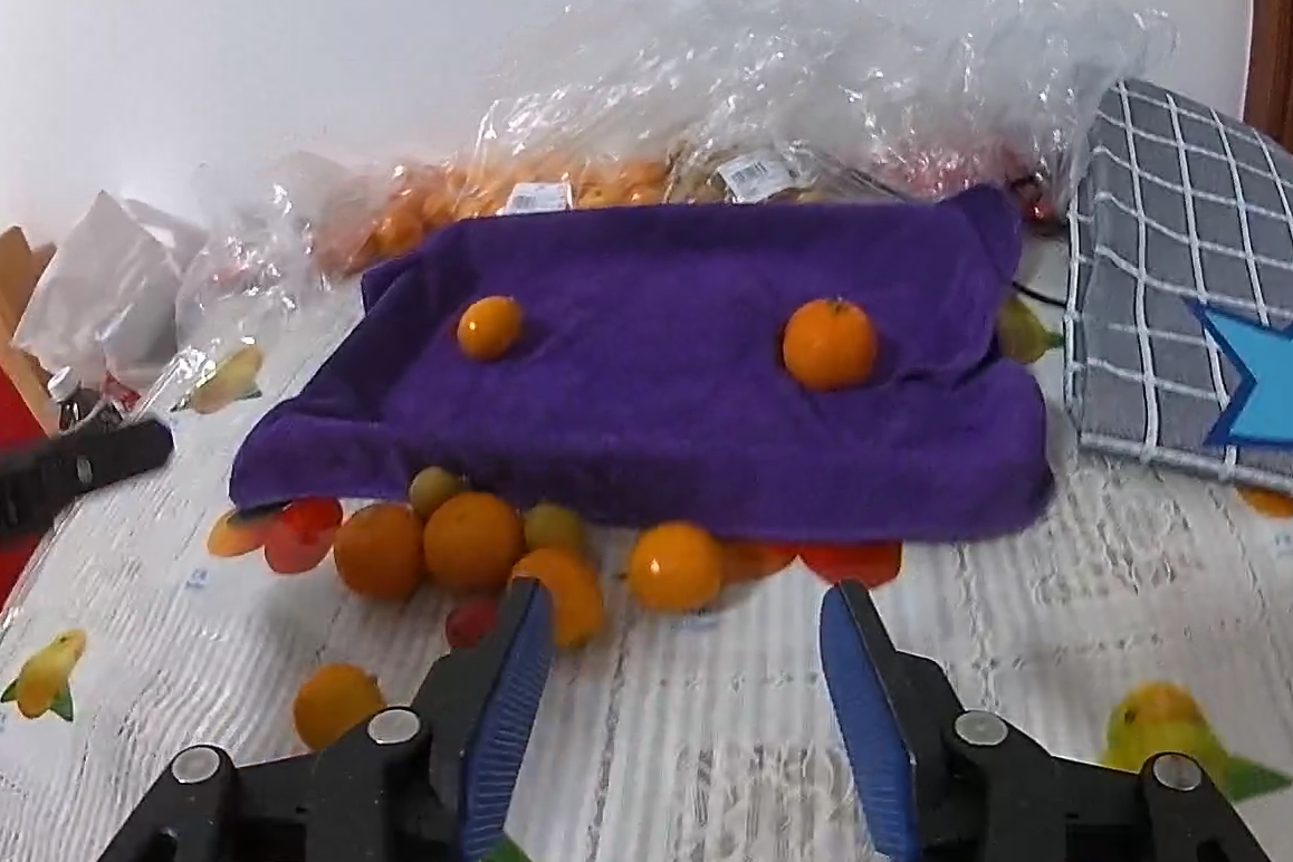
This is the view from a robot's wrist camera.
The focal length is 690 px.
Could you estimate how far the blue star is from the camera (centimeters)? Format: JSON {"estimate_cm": 23.7}
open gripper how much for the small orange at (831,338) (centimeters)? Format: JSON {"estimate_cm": 4.2}
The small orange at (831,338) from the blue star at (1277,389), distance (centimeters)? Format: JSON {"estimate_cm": 22.7}
